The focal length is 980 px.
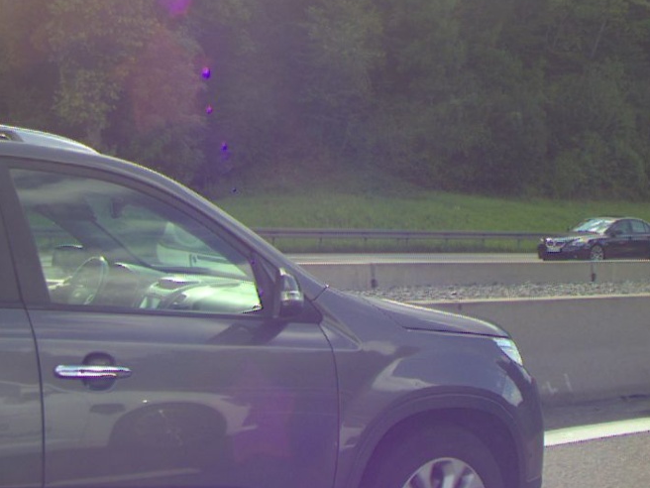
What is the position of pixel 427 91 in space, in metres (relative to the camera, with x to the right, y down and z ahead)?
(6.28, -9.18, 61.43)

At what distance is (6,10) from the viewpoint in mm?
44063

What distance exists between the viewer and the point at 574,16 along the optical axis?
72008mm

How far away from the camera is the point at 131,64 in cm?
4474

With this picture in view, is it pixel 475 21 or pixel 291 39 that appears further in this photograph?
pixel 475 21

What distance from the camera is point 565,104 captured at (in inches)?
2666

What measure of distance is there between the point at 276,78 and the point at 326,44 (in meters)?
6.27

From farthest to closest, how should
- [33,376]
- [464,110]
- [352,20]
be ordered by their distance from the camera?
[464,110] → [352,20] → [33,376]

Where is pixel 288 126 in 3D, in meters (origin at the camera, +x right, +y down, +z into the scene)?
(-2.26, -6.88, 59.14)

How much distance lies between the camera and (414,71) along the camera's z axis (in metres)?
61.8

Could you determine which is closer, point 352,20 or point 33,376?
point 33,376

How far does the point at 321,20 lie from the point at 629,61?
99.4 ft

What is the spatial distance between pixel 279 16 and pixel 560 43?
26142mm

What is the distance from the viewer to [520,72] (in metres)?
76.3

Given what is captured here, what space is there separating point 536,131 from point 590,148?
6.61m

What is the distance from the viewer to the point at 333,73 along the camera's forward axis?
5770 cm

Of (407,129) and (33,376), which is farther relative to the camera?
(407,129)

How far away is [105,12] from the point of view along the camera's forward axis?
1646 inches

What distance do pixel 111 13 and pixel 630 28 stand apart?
52.0 metres

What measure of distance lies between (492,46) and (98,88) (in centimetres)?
2942

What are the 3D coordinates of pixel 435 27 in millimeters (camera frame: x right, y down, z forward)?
(6556, -12645, 59650)

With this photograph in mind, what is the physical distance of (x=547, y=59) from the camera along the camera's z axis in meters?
75.5

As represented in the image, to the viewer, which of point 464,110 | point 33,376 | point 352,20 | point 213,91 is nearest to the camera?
point 33,376
